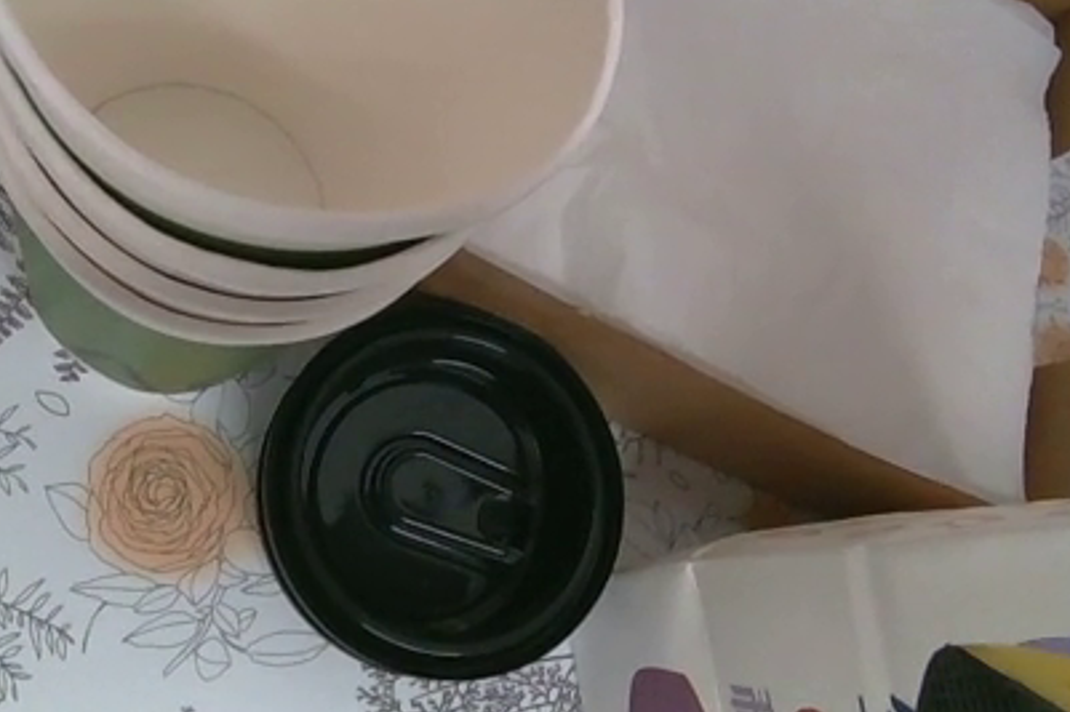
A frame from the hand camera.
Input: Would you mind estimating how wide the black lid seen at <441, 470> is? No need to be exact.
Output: 90 mm
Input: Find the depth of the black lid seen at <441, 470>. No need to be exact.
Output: 268 mm
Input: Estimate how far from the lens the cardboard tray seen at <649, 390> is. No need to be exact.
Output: 280 mm
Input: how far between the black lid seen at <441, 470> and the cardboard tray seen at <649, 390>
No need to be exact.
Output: 61 mm
